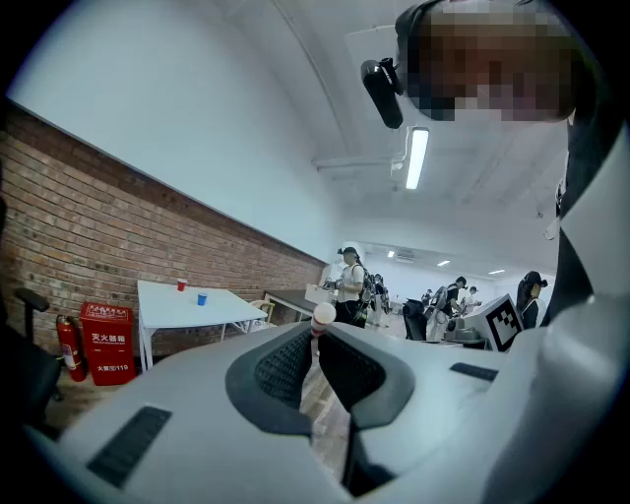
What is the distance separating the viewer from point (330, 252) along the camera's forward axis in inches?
139.19

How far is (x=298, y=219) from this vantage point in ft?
6.976

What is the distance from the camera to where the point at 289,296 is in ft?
6.319

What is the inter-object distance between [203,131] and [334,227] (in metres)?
2.980

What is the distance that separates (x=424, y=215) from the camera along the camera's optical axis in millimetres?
2789

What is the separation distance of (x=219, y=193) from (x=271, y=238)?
980mm

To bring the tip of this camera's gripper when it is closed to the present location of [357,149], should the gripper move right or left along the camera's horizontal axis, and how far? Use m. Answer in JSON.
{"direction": "right", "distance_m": 0.672}

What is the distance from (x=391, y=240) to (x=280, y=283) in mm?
2485

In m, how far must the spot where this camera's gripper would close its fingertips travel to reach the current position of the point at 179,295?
1.135

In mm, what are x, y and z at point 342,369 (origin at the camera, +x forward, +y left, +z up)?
(76, -17, -74)

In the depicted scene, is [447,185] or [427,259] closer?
[447,185]

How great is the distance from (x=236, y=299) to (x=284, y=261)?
1.247m

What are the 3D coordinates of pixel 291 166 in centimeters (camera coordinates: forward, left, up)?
(174.0, 29.4, 105.4)

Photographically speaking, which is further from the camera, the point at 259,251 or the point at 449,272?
the point at 449,272

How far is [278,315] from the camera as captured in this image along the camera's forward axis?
2.110m

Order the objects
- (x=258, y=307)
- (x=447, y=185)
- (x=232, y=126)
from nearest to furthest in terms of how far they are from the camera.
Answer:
(x=232, y=126)
(x=258, y=307)
(x=447, y=185)

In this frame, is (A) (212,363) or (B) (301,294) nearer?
(A) (212,363)

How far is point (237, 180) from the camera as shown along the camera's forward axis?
1122mm

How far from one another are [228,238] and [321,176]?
1.931 metres

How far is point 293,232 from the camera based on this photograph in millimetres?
2096

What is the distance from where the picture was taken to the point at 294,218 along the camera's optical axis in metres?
2.042

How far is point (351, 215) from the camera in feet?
11.526

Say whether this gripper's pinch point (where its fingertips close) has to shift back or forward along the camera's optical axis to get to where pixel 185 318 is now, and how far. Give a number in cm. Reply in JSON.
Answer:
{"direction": "forward", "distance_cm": 44.5}

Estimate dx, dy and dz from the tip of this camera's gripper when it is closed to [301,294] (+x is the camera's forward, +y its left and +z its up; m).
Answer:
(2.120, 0.213, -0.649)

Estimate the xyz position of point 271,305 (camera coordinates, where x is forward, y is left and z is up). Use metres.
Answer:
(1.619, 0.506, -0.652)

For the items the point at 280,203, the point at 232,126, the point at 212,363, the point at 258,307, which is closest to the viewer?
the point at 212,363

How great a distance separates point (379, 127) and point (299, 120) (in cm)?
106.6
